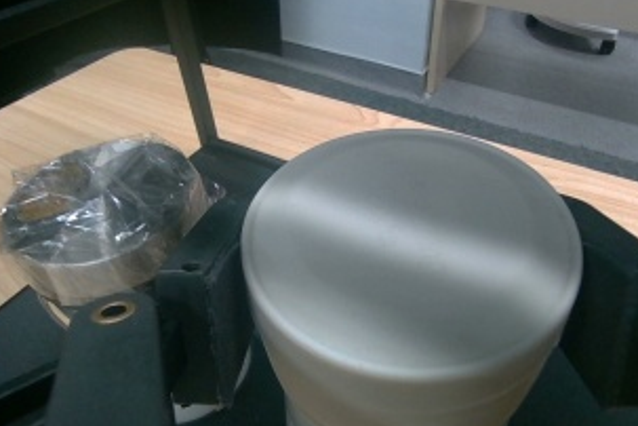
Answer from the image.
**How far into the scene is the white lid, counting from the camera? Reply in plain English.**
From the lens, the white lid is about 7.6 cm away.

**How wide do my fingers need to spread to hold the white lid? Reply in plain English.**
The white lid measures 5.6 cm across.

